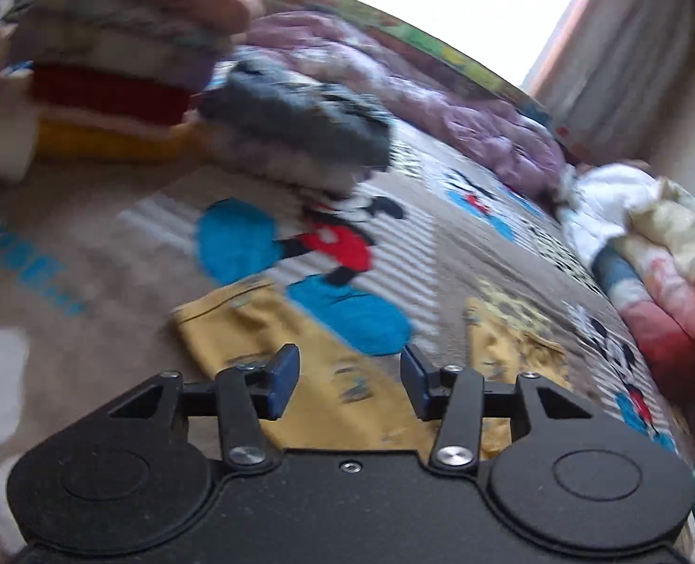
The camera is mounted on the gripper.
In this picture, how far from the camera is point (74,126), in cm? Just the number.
24.9
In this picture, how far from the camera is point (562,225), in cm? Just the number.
109.9
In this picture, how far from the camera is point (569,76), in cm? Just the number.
130.6
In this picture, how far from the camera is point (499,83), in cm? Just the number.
140.7
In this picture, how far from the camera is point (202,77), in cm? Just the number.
27.6
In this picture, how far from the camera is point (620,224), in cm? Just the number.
82.4
